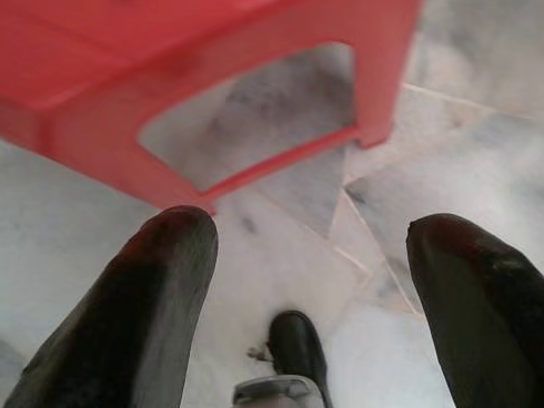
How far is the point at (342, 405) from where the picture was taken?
24.9 in
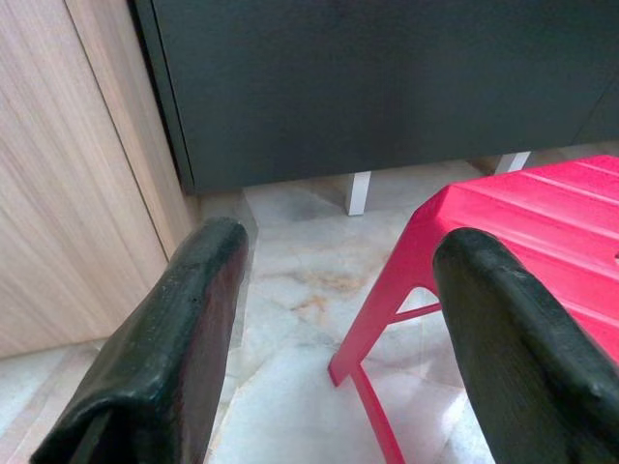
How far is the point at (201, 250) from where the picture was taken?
3.2 in
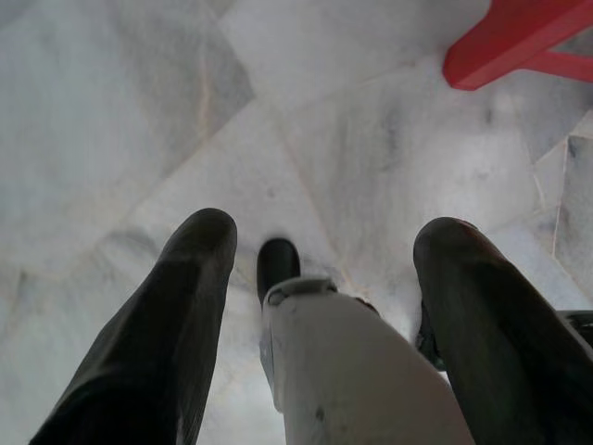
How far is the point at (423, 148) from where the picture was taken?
25.0 in
